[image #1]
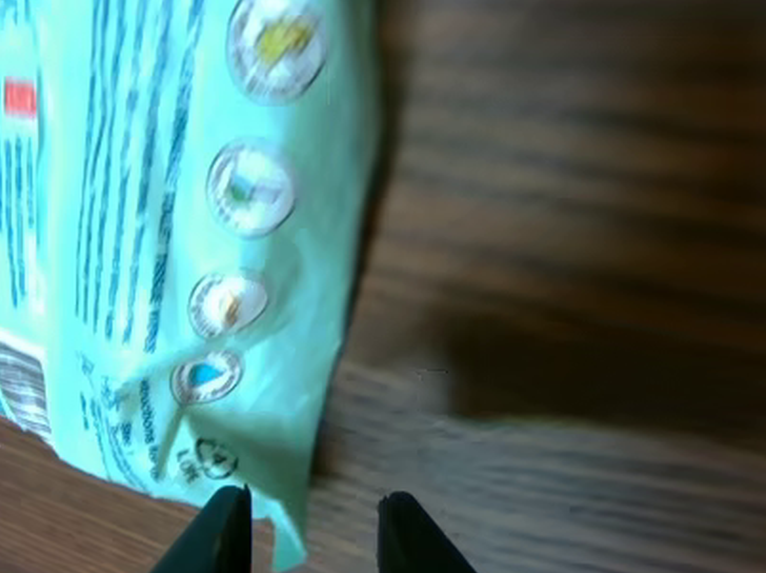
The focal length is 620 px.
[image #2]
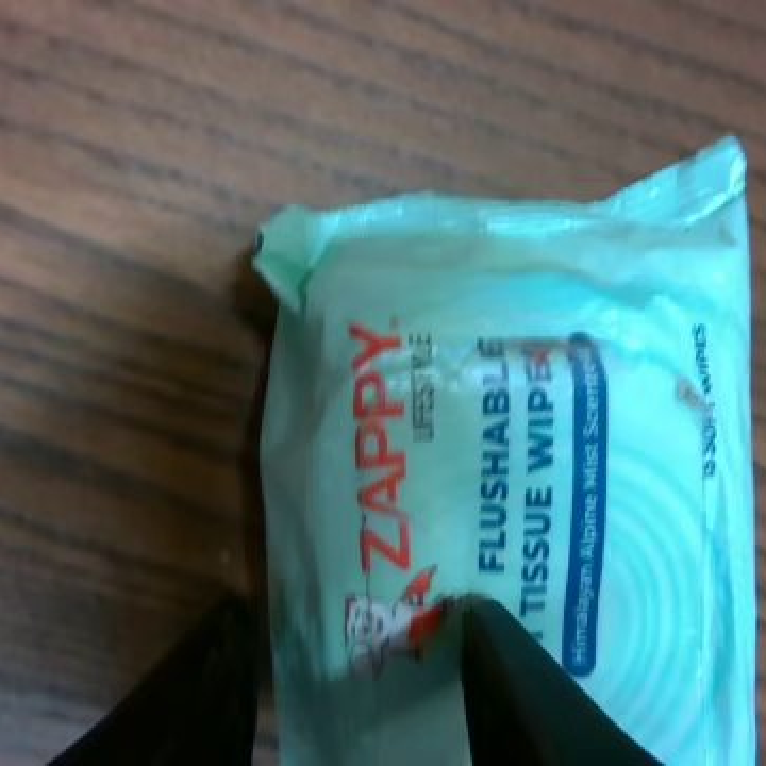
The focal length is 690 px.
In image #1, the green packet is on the left.
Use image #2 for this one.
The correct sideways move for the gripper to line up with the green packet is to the right.
